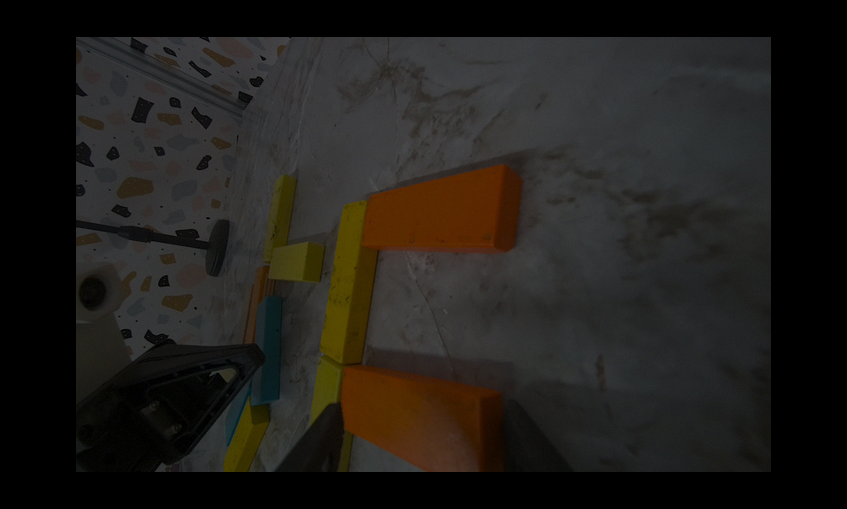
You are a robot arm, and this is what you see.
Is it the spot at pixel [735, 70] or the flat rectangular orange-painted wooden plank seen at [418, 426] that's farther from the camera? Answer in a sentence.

It's the flat rectangular orange-painted wooden plank seen at [418, 426].

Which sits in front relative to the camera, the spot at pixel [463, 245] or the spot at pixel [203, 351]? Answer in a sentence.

The spot at pixel [463, 245] is in front.

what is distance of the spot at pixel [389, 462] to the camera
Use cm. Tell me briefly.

13cm.

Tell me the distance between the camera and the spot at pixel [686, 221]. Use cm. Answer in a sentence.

It's about 7cm away.

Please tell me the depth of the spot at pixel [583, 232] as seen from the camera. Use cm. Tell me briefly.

9cm or so.

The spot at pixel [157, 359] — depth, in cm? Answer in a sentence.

The camera is 19cm from the spot at pixel [157, 359].

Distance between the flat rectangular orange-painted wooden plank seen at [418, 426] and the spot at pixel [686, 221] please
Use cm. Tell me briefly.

Estimated: 10cm.

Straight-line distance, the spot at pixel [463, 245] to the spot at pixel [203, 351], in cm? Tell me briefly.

Approximately 21cm.

